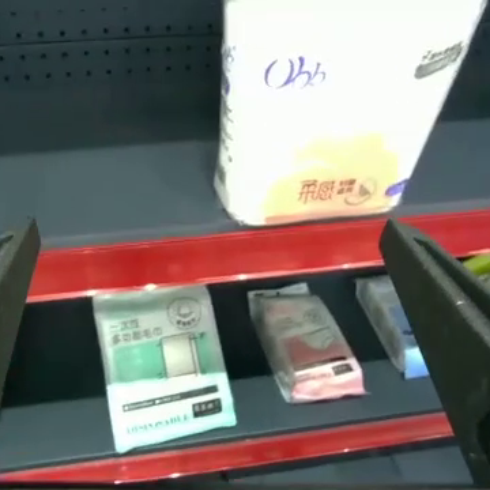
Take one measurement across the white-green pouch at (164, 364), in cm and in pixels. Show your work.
Real size ≈ 16.3 cm
Edge pixels: (105, 375), (221, 354)
Size in the image = sqrt((221 - 105)^2 + (375 - 354)^2) = 118 px
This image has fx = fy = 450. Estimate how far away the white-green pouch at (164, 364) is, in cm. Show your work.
Distance = focal length * real size / size in the image = 450 * 16.3 / 118 = 62.2 cm
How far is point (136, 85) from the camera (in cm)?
51.2
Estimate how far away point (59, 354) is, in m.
0.691
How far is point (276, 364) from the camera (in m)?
0.675
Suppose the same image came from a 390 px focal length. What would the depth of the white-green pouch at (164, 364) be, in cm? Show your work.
Distance = focal length * real size / size in the image = 390 * 16.3 / 118 = 53.9 cm
